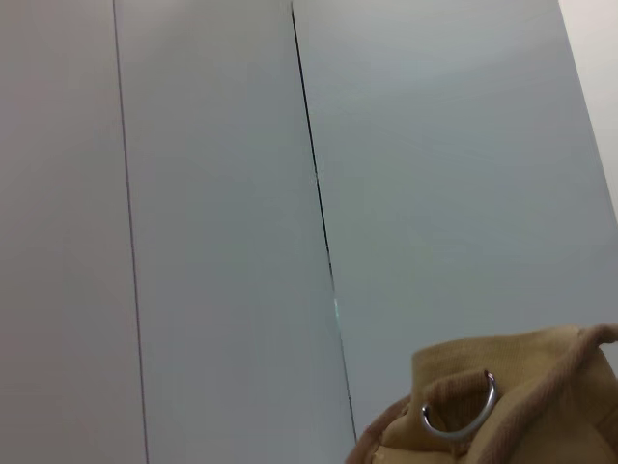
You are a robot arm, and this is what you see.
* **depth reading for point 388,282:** 0.729 m
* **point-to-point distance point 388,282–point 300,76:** 0.302 m
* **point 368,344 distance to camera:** 0.730 m
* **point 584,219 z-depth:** 0.656 m
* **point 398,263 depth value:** 0.727 m
